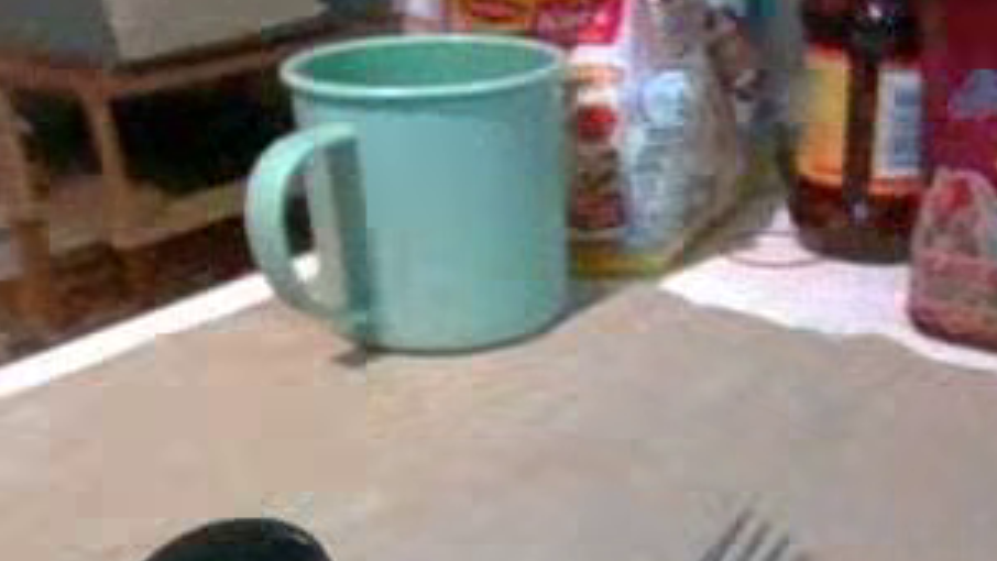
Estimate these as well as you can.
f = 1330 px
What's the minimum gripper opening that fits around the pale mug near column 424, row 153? From the image, the width of the pale mug near column 424, row 153 is estimated at 9.1 centimeters.
